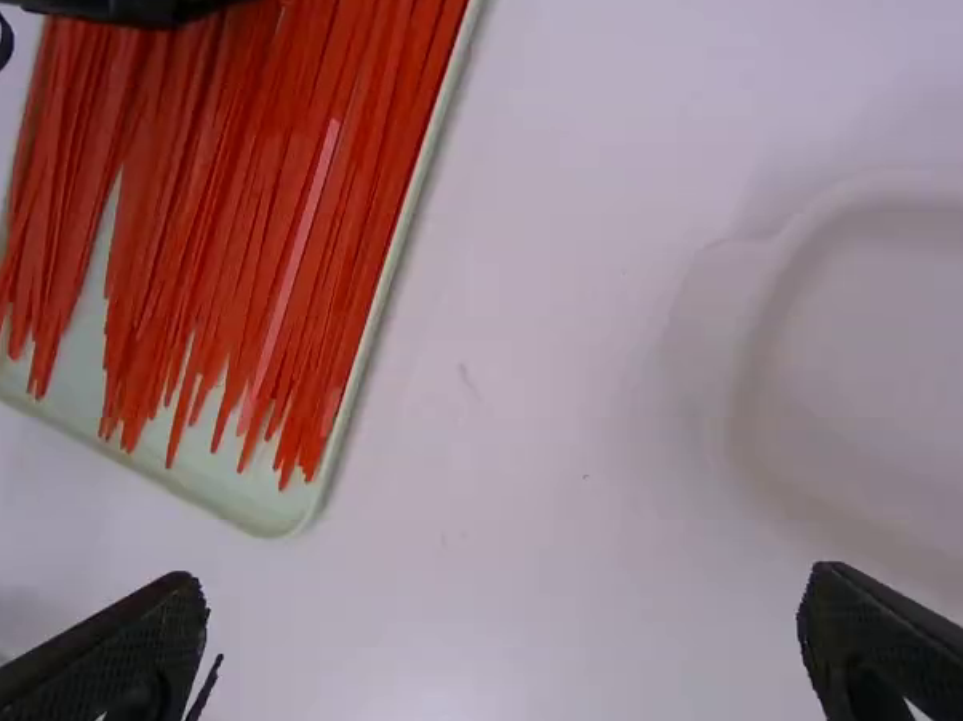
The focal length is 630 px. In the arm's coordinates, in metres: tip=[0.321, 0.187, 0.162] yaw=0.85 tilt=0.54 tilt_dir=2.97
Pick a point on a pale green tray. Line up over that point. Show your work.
Pale green tray: at (205, 478)
Spot straight below the gripper: (638, 447)
Offset right in the image ≈ -0.239 m
Offset up in the image ≈ -0.024 m
Image right, in the arm's axes = (cos(yaw), sin(yaw)) = (cos(0.85), sin(0.85)) = (0.660, 0.751)
Image up, in the arm's axes = (-sin(yaw), cos(yaw)) = (-0.751, 0.660)
Move = offset right × image right + offset up × image up = -0.239 × (0.660, 0.751) + (-0.024) × (-0.751, 0.660) = (-0.140, -0.195) m
Goal = tip + move = (0.321, 0.187) + (-0.140, -0.195) = (0.181, -0.008) m
Length of the move = √((-0.140)² + (-0.195)²) = 0.240 m
Lined up before moving (within 0.02 m)? 0.240 ≥ 0.02, so no
